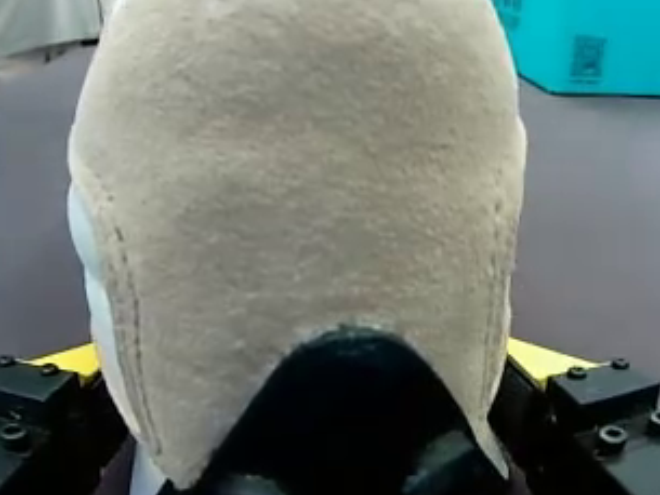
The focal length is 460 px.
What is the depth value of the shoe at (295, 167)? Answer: Approx. 5.3cm
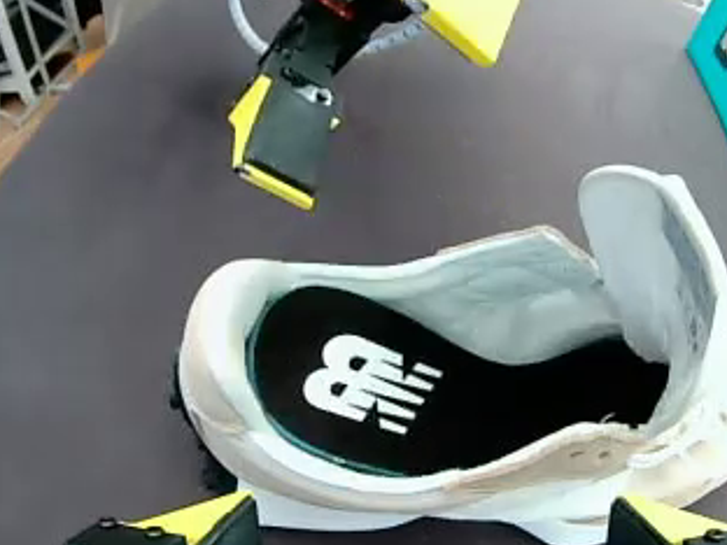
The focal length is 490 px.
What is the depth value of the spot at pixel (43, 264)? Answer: Approx. 27.3cm
